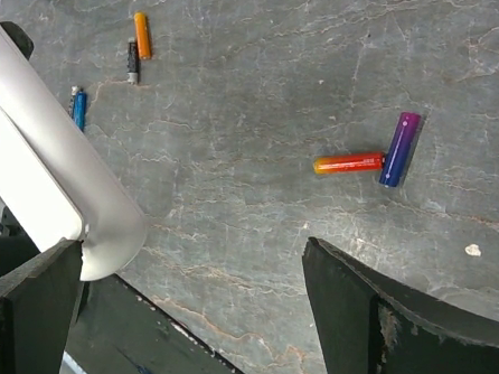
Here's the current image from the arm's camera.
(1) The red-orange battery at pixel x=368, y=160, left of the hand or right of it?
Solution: I'm going with right.
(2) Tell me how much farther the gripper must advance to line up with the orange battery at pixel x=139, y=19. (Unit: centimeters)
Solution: Still 29.6 centimeters.
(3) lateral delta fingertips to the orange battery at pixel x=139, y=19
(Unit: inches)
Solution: Around 1.8 inches left.
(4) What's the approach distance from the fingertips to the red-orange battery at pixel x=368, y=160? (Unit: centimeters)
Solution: 9.8 centimeters forward.
